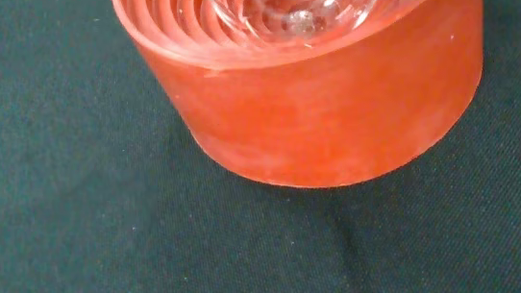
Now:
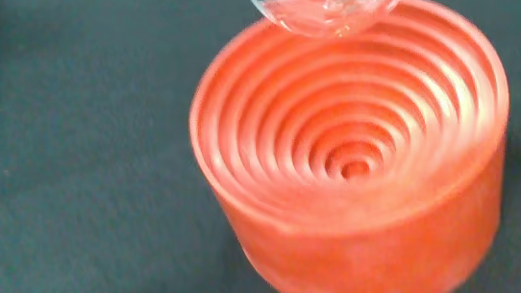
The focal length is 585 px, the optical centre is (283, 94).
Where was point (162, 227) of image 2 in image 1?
[104, 119]
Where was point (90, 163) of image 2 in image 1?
[29, 65]
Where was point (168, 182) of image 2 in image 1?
[112, 75]
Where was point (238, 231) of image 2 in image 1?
[173, 97]
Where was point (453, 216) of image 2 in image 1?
[415, 43]
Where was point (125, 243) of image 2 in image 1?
[63, 139]
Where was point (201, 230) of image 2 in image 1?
[146, 118]
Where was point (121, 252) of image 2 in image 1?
[58, 148]
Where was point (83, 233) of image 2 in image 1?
[17, 134]
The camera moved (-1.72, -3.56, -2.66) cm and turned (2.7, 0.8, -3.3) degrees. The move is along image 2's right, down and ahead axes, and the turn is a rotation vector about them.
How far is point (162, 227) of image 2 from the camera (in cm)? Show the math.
Match in image 1: (104, 119)
Lens distortion: small
With the camera's turn undone = (104, 119) rotated by (-2.7, -0.8, 3.3) degrees = (93, 136)
Shift in y = 136 - 227 = -91 px
Pixels from centre = 136 - 94 = 42 px
Depth = (focal length * move down - pixels from centre * move ahead) / shift = (585 * (-3.56) - 42 * (-2.66)) / (-91) = (-2082.6 - (-111.72)) / (-91) = -1970.88 / (-91) = 21.7 cm
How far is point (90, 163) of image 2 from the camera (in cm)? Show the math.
Match in image 1: (29, 65)
Lens distortion: small
With the camera's turn undone = (29, 65) rotated by (-2.7, -0.8, 3.3) degrees = (21, 78)
Shift in y = 78 - 163 = -85 px
Pixels from centre = 78 - 94 = -16 px
Depth = (focal length * move down - pixels from centre * move ahead) / shift = (585 * (-3.56) - (-16) * (-2.66)) / (-85) = (-2082.6 - 42.56) / (-85) = -2125.16 / (-85) = 25.0 cm
